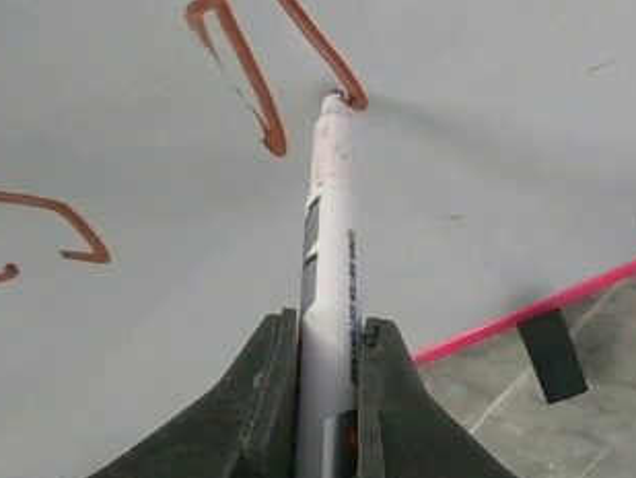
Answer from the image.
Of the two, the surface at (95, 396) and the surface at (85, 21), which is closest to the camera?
The surface at (85, 21).
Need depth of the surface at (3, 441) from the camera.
Around 26.6 centimetres.
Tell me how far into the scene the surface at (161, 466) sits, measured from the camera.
Around 8.6 centimetres.
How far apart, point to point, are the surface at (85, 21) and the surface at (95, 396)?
Around 12.8 centimetres.
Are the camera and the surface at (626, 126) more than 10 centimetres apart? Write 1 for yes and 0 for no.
1
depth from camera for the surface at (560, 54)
Around 18.9 centimetres.
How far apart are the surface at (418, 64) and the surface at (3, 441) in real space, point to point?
Around 16.8 centimetres.
